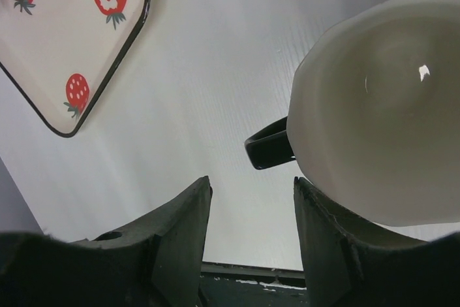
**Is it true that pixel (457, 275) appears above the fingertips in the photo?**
no

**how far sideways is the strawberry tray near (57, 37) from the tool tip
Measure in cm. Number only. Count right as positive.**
-22.1

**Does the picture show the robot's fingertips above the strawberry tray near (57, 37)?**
no

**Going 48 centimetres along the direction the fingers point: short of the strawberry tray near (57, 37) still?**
no

